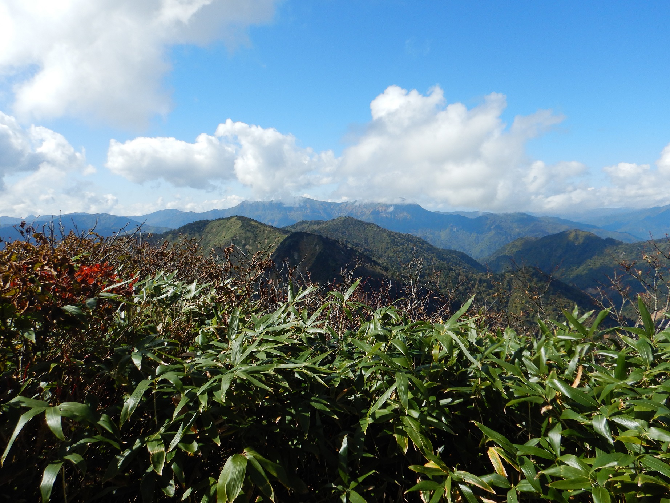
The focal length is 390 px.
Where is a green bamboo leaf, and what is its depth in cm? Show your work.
Location: (572, 393)
Edge pixels: (547, 379), (597, 406)
Size in pixels = √((597 - 547)² + (406 - 379)²) = 57 px
Real size ≈ 17.0 cm
Depth = focal length × real size / size in pixels = 390 × 17.0 / 57 = 116.3 cm
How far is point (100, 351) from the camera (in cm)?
117.4
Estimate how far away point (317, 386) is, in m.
1.172
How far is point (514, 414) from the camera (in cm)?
117.4
